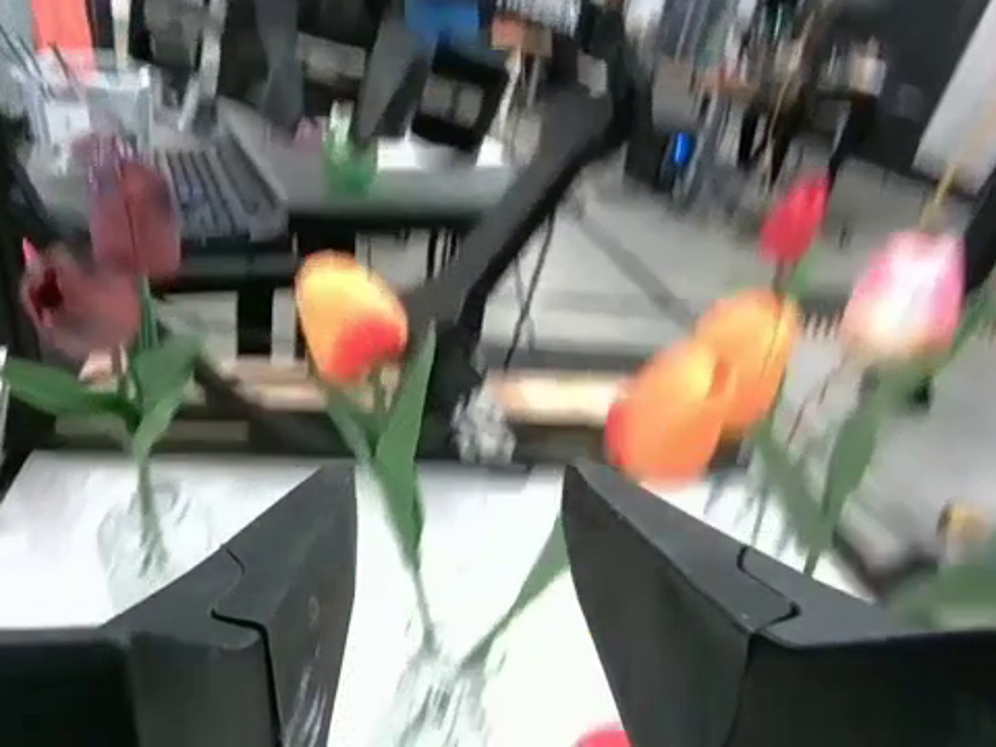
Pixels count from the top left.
So is the green tulip leaf at (48, 386) left of the fingers, or right of them?
A. right
B. left

B. left

does the gripper need to shift right to line up with the pink tulip at (901, 312)
A. No
B. Yes

B. Yes

how far till the fingertips are even with the pink tulip at (901, 312)
A. 0.065 meters
B. 0.134 meters

B. 0.134 meters

